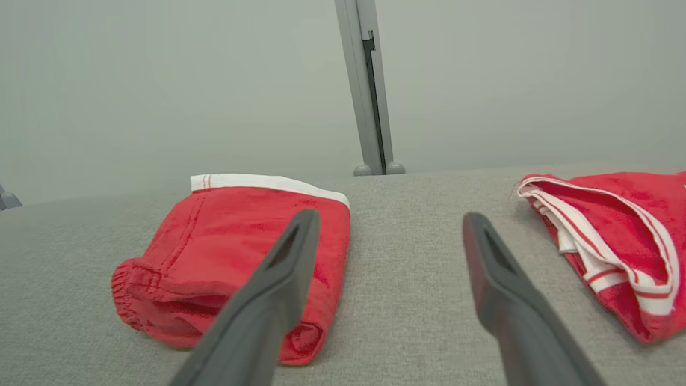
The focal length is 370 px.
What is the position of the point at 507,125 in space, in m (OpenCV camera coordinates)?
(0.313, -0.131, 0.668)

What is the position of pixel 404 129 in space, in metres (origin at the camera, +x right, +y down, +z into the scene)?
(0.124, -0.127, 0.725)

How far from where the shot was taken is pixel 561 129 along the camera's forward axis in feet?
2.12

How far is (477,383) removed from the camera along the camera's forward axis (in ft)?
0.66

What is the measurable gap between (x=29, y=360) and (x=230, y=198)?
0.614 feet

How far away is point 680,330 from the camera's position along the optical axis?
19.1 cm

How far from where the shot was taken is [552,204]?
0.29 meters

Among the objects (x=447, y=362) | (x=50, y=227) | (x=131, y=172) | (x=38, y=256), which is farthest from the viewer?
(x=131, y=172)

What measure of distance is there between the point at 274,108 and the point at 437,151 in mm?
338

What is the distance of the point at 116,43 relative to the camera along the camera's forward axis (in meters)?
0.78

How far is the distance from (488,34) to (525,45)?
0.222 feet

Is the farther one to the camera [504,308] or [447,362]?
[447,362]

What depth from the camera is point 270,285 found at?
81mm

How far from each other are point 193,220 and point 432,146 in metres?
0.52

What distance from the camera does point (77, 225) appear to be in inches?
19.79

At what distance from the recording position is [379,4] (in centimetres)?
62.7

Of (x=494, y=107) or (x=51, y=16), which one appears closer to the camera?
(x=494, y=107)
